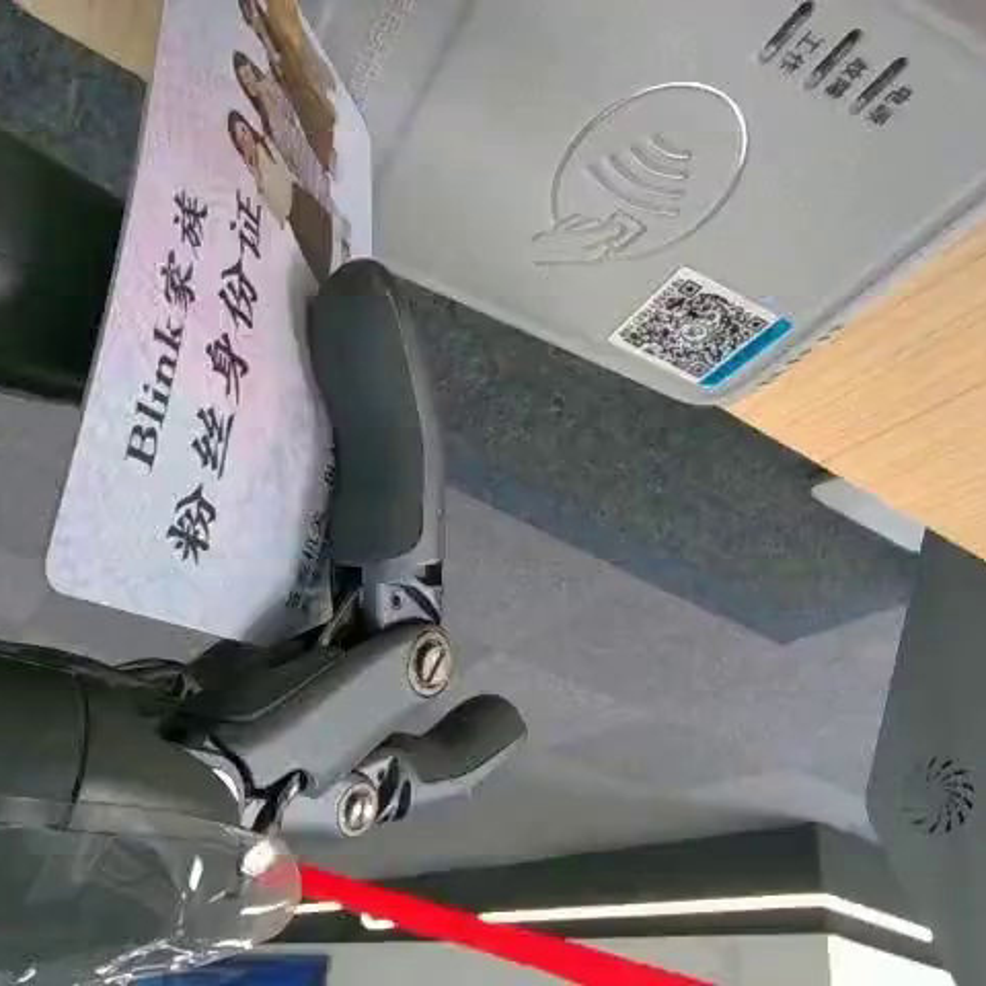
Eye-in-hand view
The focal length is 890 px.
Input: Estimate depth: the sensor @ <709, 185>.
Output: 14.0 centimetres.
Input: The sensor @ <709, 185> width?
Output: That'd be about 2.8 centimetres.
